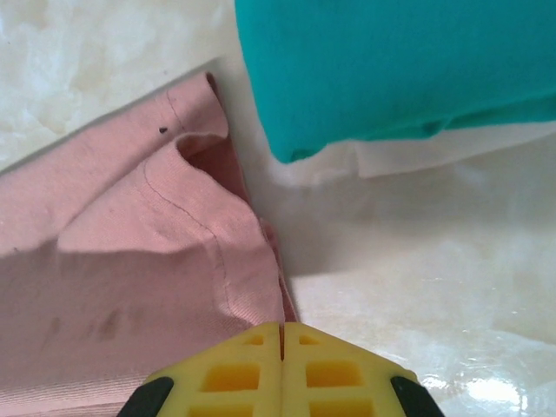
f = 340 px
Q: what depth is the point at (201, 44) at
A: 5.4 in
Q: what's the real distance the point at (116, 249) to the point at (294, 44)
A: 5.1 in
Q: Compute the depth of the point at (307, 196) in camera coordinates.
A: 5.2 in
